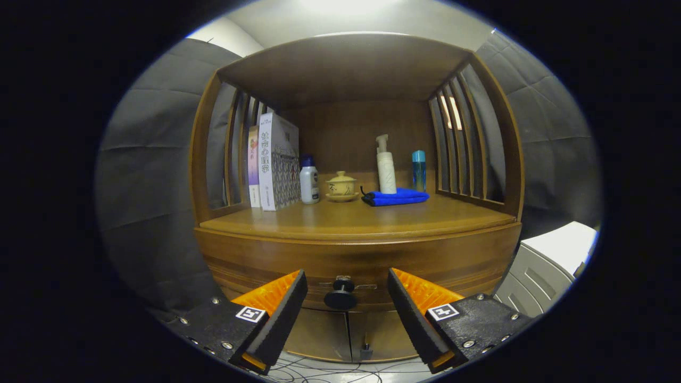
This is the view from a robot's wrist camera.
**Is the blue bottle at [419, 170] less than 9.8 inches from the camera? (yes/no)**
No

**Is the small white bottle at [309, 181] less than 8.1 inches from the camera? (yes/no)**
No

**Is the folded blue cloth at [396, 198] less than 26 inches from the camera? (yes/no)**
Yes

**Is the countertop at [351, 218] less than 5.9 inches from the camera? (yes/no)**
No

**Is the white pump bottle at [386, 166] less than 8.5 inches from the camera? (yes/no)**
No

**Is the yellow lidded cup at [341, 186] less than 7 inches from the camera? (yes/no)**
No

